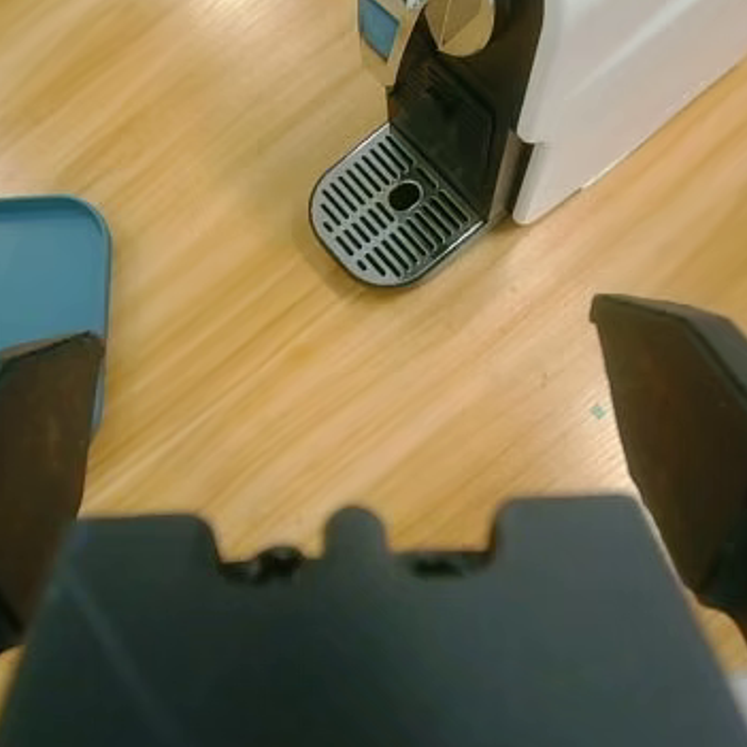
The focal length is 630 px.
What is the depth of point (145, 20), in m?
0.425
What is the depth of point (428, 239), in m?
0.346
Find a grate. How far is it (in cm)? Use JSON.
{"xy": [390, 220], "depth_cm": 35.2}
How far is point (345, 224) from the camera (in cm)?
35.4
